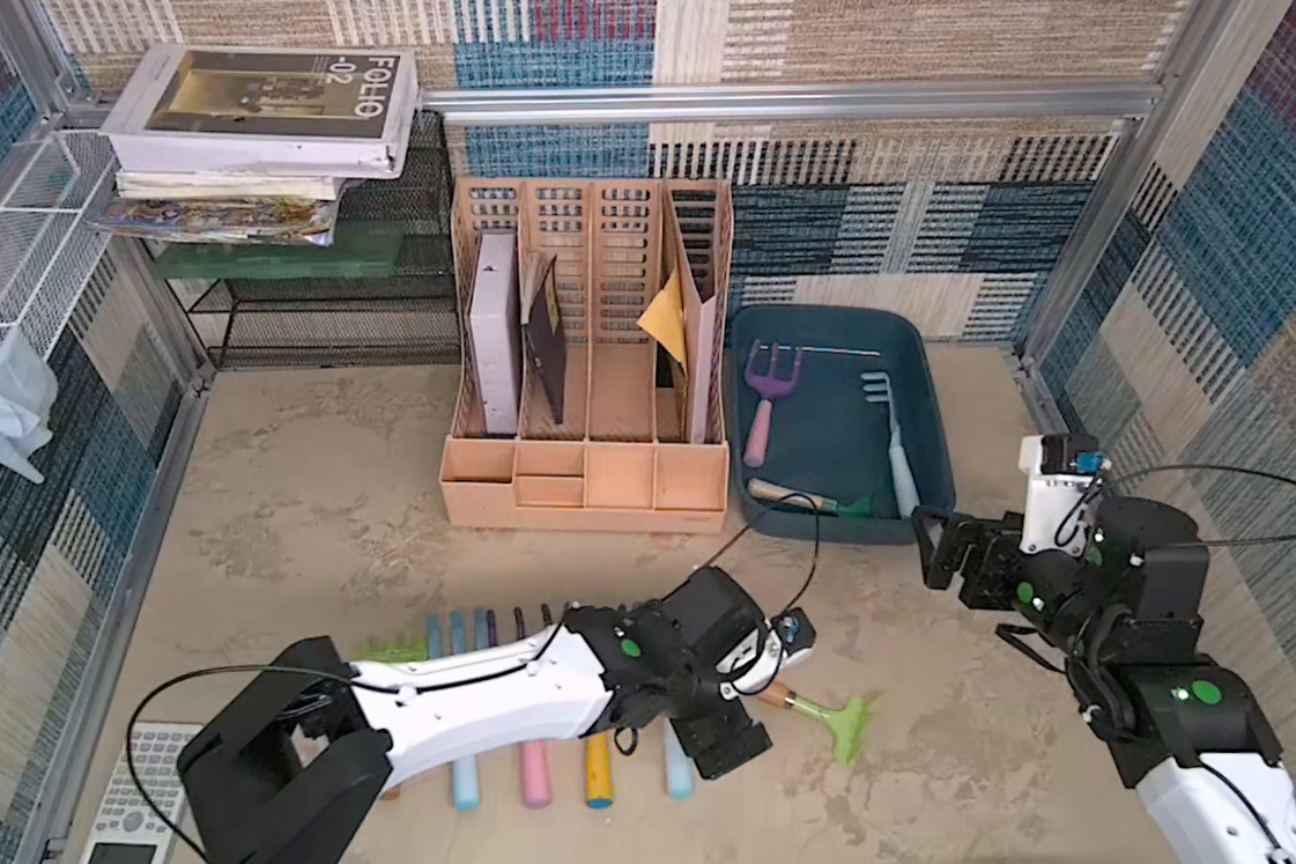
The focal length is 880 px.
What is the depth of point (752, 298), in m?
1.221
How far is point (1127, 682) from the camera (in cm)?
53.6
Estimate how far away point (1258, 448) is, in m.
0.869
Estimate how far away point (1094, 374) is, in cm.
114.7
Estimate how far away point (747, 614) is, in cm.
66.3
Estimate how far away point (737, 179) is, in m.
1.073
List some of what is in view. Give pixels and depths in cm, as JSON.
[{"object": "dark thin book", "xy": [545, 318], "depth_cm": 112.7}, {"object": "pink plastic desk organizer", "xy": [630, 462], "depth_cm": 102.5}, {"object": "white book in organizer", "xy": [494, 309], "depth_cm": 98.8}]
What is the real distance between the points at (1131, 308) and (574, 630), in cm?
86.7
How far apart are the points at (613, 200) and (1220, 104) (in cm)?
64.9
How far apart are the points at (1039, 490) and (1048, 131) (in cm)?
56.8
